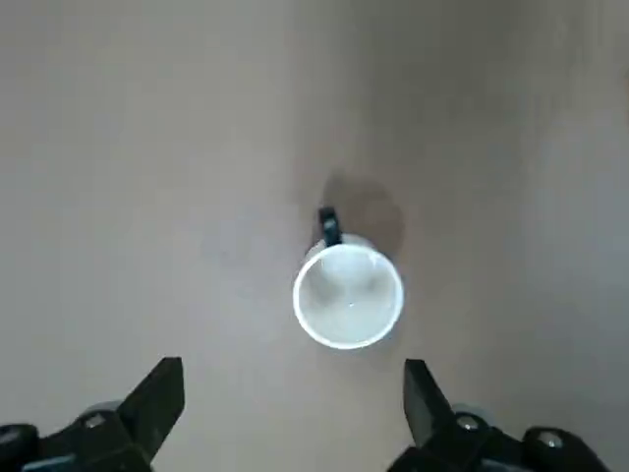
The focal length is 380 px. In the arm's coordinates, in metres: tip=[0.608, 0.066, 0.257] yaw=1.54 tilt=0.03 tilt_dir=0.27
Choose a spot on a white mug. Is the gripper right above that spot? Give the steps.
White mug: pixel (348, 289)
Spot straight below the gripper: (308, 269)
Error right in the image ≈ 0.041 m
Error up in the image ≈ -0.044 m
Image right, in the arm's axes = (cos(yaw), sin(yaw)) = (cos(1.54), sin(1.54)) = (0.031, 1.000)
Image up, in the arm's axes = (-sin(yaw), cos(yaw)) = (-1.000, 0.031)
Move = error right · image right + error up · image up = 0.041 · (0.031, 1.000) + (-0.044) · (-1.000, 0.031) = (0.045, 0.040) m
New position = tip + move = (0.608, 0.066) + (0.045, 0.040) = (0.653, 0.106) m
Distance to move = √(0.045² + 0.040²) = 0.060 m
Lined up (within 0.02 m)? 0.060 ≥ 0.02, so no
